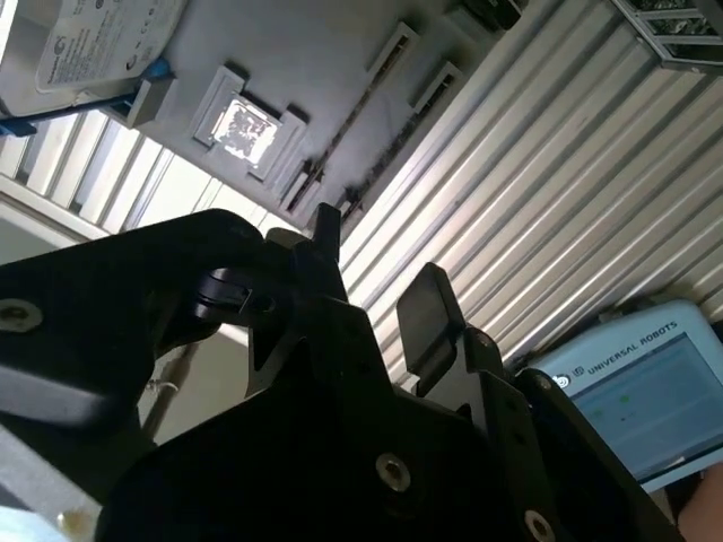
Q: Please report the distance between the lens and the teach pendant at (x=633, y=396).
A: 0.405 m
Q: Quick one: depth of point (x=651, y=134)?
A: 0.322 m
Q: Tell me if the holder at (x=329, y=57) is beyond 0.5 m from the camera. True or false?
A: False
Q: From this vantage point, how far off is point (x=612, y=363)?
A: 0.383 m
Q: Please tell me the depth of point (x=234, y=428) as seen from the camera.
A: 0.067 m
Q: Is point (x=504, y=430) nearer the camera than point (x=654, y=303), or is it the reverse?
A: Point (x=504, y=430)
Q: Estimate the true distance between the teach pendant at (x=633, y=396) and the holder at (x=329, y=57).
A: 0.389 m
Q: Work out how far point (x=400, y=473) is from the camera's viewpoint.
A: 0.064 m
